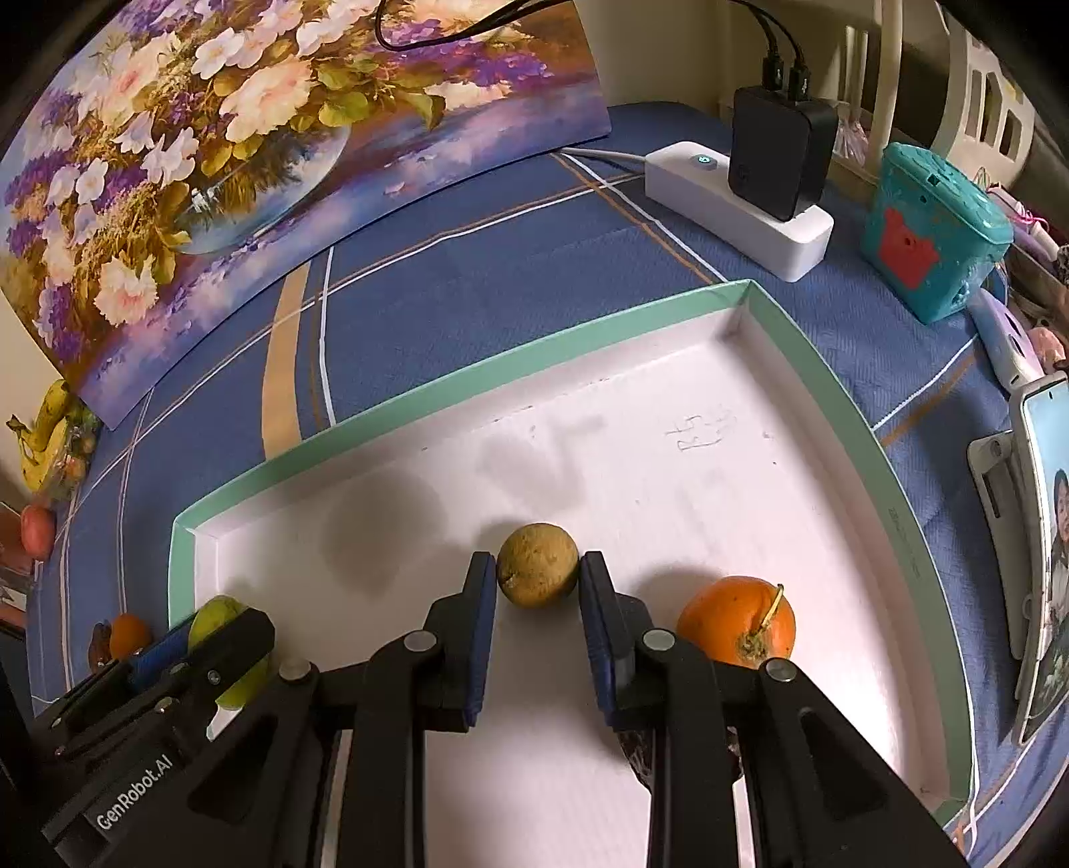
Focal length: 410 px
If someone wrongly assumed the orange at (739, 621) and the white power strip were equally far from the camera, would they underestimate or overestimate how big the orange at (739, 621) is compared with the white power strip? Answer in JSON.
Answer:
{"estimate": "overestimate"}
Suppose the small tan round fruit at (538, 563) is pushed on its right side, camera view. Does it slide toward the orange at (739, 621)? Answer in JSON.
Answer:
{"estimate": "no"}
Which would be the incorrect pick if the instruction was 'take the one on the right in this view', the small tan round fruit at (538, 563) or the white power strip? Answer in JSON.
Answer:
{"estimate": "the small tan round fruit"}
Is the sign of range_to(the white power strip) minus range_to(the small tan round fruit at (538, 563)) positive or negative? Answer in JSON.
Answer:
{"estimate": "positive"}
